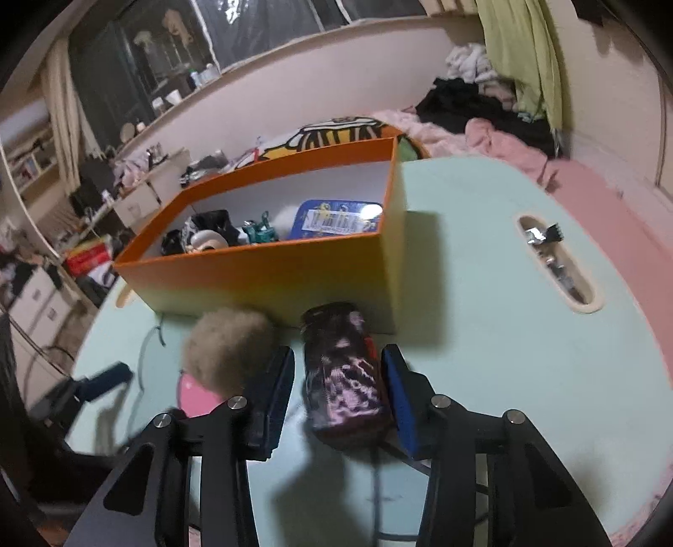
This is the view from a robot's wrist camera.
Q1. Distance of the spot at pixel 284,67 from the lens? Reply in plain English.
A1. The distance from the camera to the spot at pixel 284,67 comes out to 959 mm.

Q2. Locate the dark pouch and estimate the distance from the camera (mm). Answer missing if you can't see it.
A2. 343,379, 90 mm

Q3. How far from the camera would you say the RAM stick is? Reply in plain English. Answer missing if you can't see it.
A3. missing

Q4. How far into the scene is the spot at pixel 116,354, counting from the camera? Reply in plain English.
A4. The camera is separated from the spot at pixel 116,354 by 198 mm.

